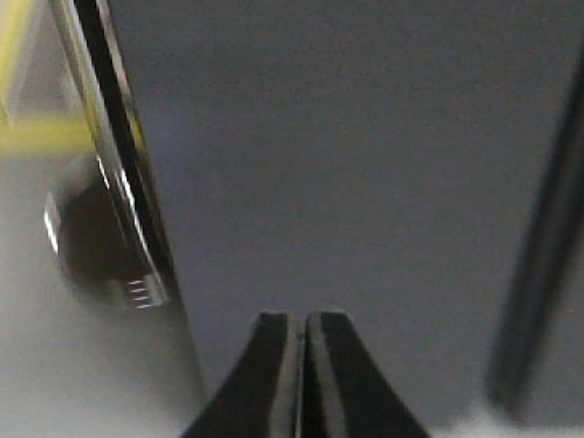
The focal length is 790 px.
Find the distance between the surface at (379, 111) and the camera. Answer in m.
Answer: 0.633
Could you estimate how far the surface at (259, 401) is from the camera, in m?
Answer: 0.091
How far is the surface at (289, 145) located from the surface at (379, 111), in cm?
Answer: 7.9
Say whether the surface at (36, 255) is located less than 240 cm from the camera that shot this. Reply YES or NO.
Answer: YES
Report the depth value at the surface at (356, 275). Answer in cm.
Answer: 82.1
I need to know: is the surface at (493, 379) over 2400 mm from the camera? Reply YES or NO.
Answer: NO
